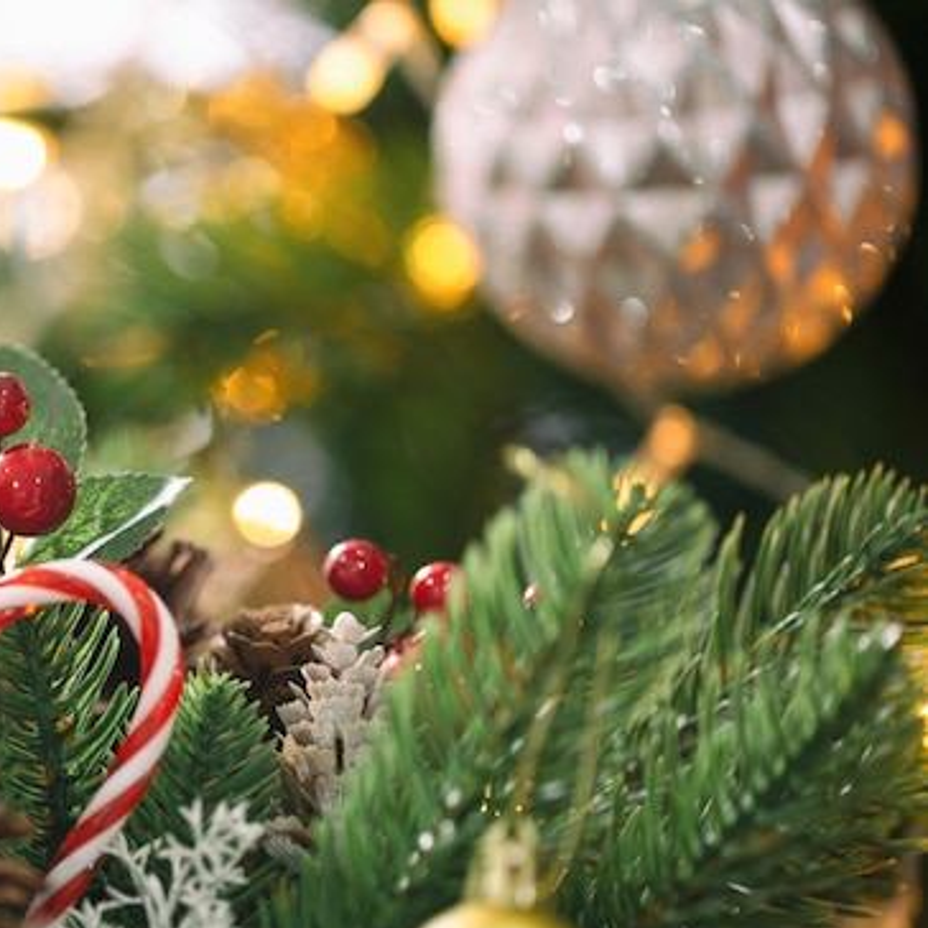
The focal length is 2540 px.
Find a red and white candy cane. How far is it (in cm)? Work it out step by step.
Position in the image: (141, 720)
Endpoints: (49, 562), (85, 891)
Apparent size = √((85 − 49)² + (891 − 562)²) = 331 px
Actual size ≈ 7.0 cm
Depth = focal length × actual size / apparent size = 2540 × 7.0 / 331 = 53.7 cm
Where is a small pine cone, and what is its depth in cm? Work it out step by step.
Position in the image: (332, 715)
Endpoints: (304, 817), (355, 618)
Apparent size = √((355 − 304)² + (817 − 618)²) = 205 px
Actual size ≈ 4.5 cm
Depth = focal length × actual size / apparent size = 2540 × 4.5 / 205 = 55.8 cm
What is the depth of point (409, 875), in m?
0.50
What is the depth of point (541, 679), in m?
0.48
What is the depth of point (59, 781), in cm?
56.3
